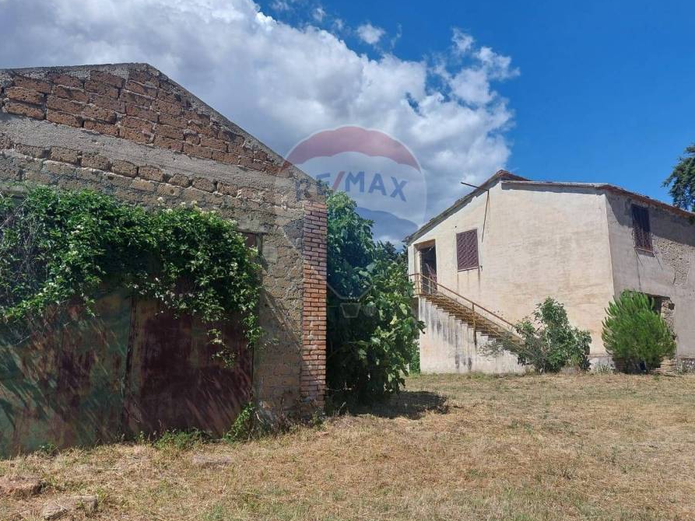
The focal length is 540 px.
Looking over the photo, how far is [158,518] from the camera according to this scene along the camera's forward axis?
3871 millimetres

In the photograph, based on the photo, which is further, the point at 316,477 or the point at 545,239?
the point at 545,239

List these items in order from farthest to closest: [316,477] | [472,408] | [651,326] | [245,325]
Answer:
[651,326], [472,408], [245,325], [316,477]

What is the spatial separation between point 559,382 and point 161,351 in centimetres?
1093

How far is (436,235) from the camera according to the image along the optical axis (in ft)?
70.1

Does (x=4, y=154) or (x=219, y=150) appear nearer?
(x=4, y=154)

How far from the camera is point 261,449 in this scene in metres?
5.91

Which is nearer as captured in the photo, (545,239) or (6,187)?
(6,187)

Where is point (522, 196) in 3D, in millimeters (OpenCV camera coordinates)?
(5853, -2147, 18001)

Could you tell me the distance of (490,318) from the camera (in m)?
18.6

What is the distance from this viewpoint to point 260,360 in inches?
259

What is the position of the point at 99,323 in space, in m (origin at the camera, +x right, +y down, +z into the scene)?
(-2.58, 0.65, 5.58)

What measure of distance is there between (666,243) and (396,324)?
46.4 ft

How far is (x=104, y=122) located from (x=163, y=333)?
2.47 m

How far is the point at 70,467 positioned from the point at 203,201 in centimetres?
317

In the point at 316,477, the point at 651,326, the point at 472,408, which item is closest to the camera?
the point at 316,477

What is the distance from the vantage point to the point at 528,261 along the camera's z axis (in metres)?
17.6

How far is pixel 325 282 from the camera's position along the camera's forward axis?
7.30 m

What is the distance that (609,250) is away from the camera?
15.7 m

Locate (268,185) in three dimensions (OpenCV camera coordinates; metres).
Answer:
(-1.04, -0.99, 7.07)

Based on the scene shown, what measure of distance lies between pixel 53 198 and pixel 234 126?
2448 millimetres

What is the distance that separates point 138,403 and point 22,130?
3.09m

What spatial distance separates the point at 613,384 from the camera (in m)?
13.0
